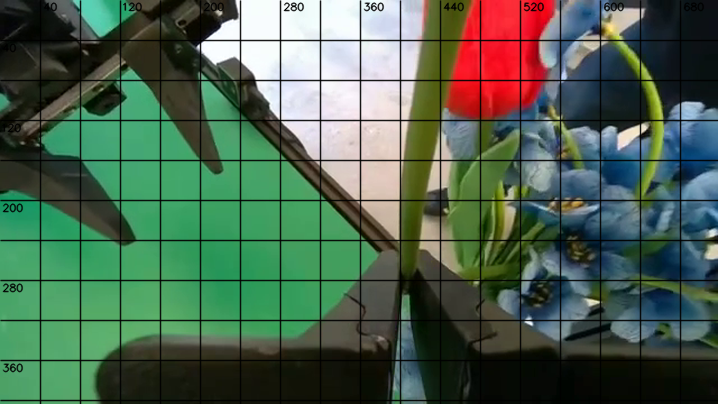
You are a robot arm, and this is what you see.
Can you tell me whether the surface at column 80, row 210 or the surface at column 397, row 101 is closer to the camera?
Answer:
surface at column 80, row 210
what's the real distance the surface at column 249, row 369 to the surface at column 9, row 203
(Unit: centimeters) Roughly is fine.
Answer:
52
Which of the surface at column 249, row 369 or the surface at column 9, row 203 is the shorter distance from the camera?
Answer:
surface at column 249, row 369
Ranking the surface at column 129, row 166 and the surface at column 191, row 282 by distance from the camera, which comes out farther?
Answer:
surface at column 129, row 166
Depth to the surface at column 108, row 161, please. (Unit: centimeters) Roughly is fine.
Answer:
43
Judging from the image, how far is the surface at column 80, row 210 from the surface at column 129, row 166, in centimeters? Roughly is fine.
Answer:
26
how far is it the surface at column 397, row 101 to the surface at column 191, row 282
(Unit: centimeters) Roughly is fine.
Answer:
144
